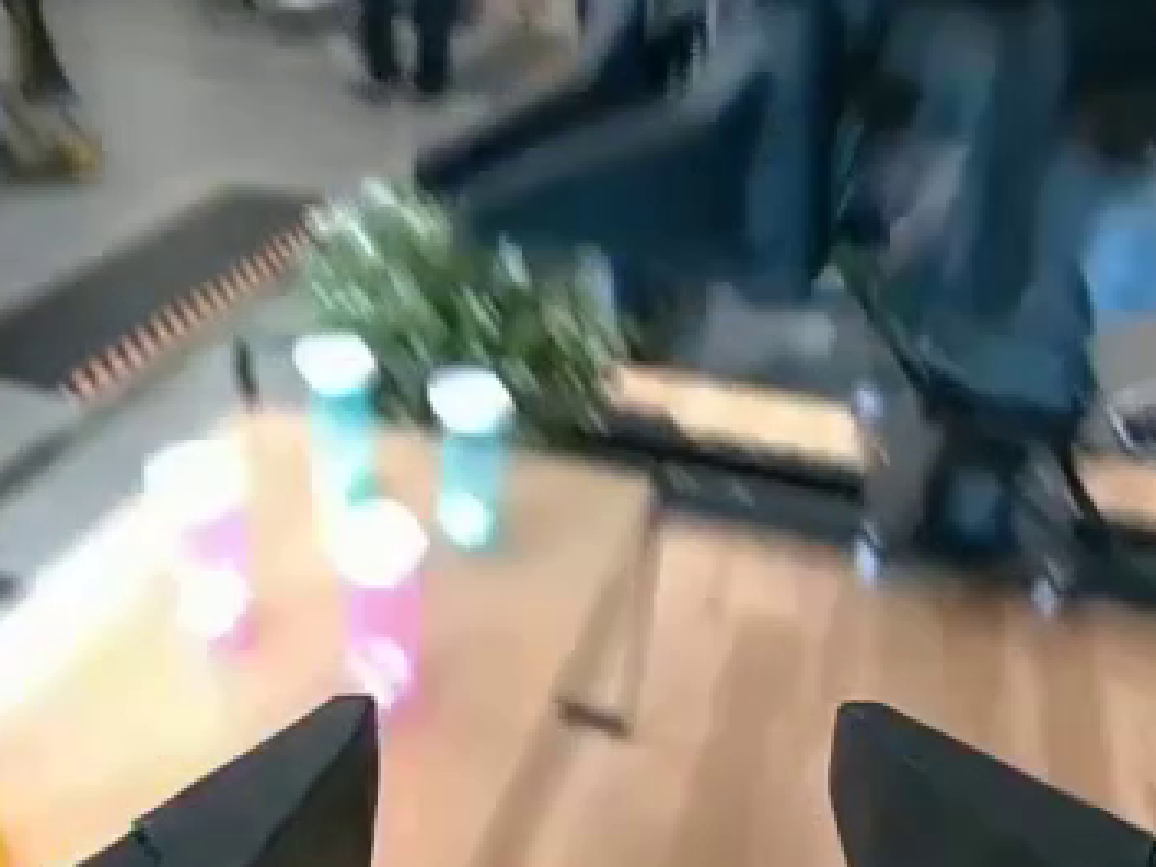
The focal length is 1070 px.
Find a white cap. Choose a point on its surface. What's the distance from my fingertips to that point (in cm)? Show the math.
Where the fingertips would meet: at (628, 753), depth ≈ 11.0 cm
White cap: at (336, 359), depth ≈ 40.9 cm
Ahead = object depth − fingertip depth = 40.9 − 11.0 = 29.9 cm
Right of the fingertips ≈ -8.4 cm
Down from the fingertips ≈ -9.9 cm
Distance = √(ahead² + right² + down²) = √(29.9² + (-8.4)² + (-9.9)²) = 32.6 cm
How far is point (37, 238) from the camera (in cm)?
327.6
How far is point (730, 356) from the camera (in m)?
2.525
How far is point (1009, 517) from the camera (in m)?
0.641
